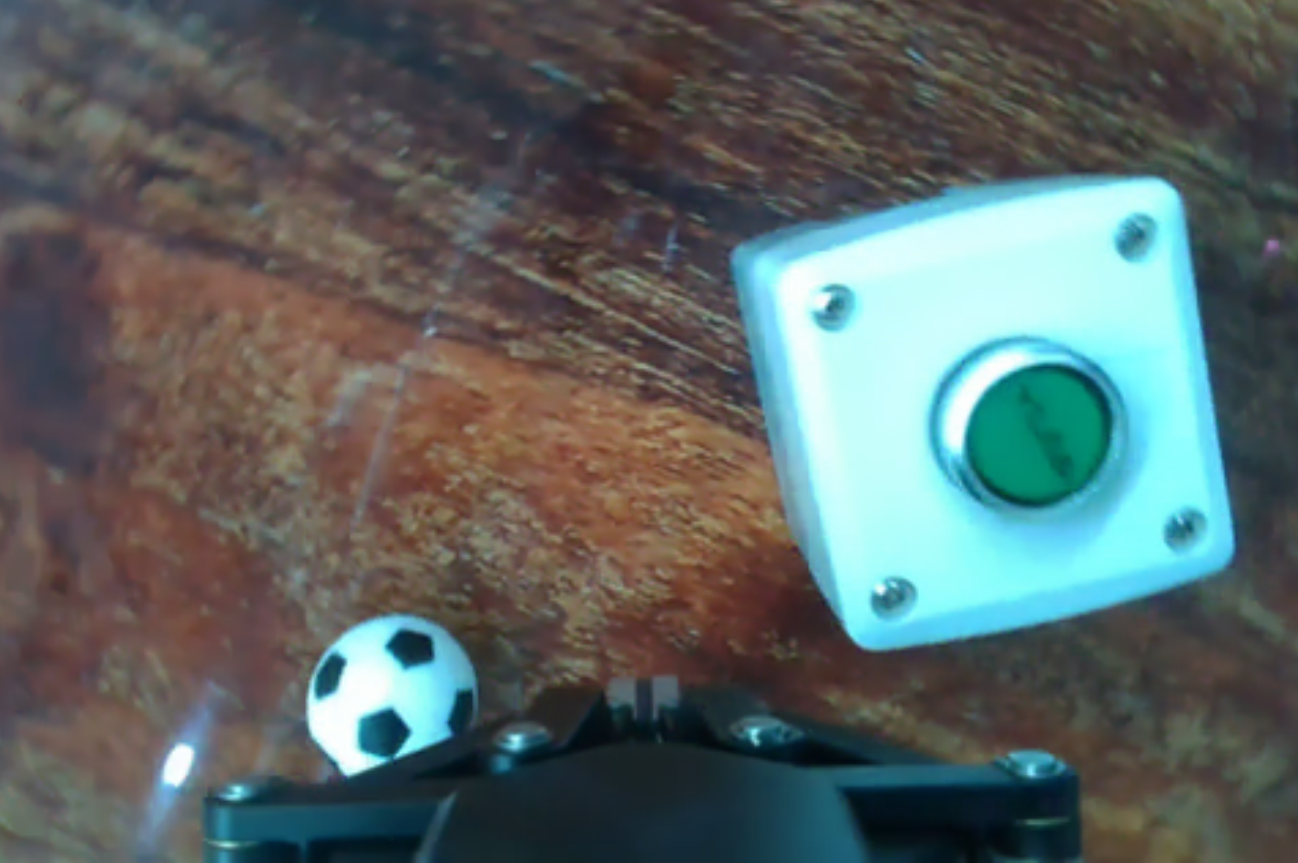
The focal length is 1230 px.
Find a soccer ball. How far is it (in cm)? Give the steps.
Position in the image: (392, 684)
Edge pixels: (307, 718), (466, 658)
Size in the image = sqrt((466 - 307)^2 + (718 - 658)^2) = 170 px
Real size: about 3.4 cm
Depth = focal length * real size / size in the image = 1230 * 3.4 / 170 = 24.6 cm
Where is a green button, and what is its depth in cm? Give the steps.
Position in the image: (1042, 416)
Edge pixels: (987, 486), (1091, 382)
Size in the image = sqrt((1091 - 987)^2 + (486 - 382)^2) = 147 px
Real size: about 2.4 cm
Depth = focal length * real size / size in the image = 1230 * 2.4 / 147 = 20.1 cm
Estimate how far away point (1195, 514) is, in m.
0.215
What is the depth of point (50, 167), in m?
0.266
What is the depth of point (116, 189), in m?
0.268
